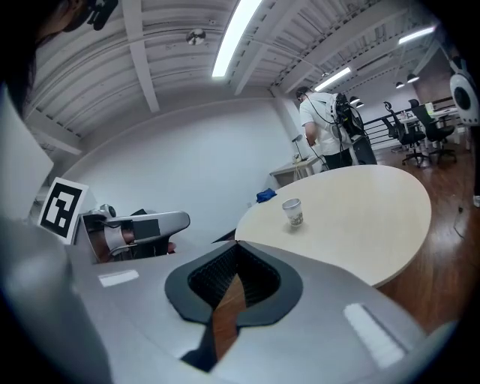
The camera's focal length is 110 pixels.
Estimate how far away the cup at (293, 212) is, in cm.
40.9
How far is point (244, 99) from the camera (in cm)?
210.0
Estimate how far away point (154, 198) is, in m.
1.543
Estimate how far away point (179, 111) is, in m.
1.653
